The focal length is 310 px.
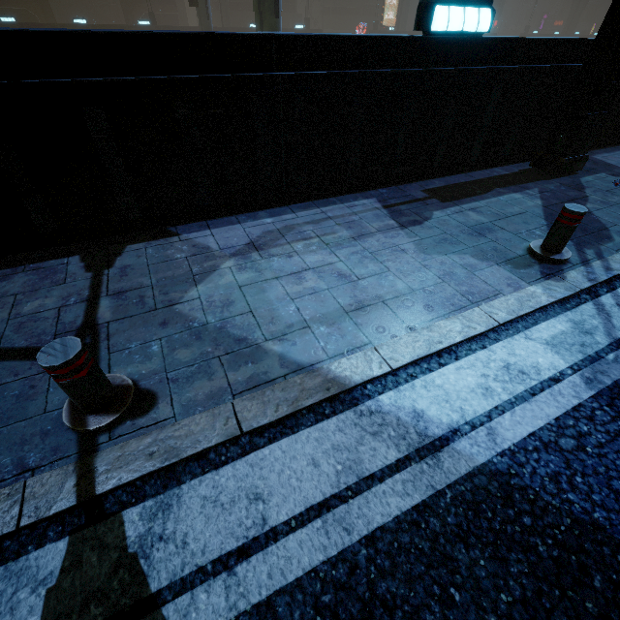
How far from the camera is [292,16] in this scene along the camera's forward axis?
44812mm

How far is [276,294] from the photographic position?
3.23m

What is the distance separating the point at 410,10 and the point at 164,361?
7626 cm

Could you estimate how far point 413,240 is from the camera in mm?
4094

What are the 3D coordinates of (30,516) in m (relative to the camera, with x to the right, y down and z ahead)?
(-1.55, 1.15, 1.72)

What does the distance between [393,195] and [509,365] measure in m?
3.56

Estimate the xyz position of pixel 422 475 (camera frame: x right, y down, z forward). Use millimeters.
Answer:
(705, 1032, 1938)

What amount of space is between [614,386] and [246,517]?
2.91 metres

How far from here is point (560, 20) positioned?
7362 cm

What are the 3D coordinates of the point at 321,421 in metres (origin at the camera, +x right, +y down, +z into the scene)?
(0.08, 0.80, 2.22)

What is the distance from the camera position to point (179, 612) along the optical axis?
147 cm

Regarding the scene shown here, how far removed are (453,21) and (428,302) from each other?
13.8ft

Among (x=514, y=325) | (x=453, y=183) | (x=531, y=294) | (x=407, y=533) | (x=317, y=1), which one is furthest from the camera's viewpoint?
(x=317, y=1)

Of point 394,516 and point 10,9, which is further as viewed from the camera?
point 10,9

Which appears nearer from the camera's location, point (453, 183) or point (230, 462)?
point (230, 462)

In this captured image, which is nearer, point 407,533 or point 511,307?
point 407,533

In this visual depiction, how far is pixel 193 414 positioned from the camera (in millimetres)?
2215

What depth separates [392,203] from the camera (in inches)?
195

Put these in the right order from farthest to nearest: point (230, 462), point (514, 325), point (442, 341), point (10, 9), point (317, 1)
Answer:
point (317, 1) > point (10, 9) > point (514, 325) > point (442, 341) > point (230, 462)

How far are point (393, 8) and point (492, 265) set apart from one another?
79395 mm

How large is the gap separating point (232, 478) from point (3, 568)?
1185 mm

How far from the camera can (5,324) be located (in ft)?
9.33

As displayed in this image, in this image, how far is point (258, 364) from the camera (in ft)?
8.36
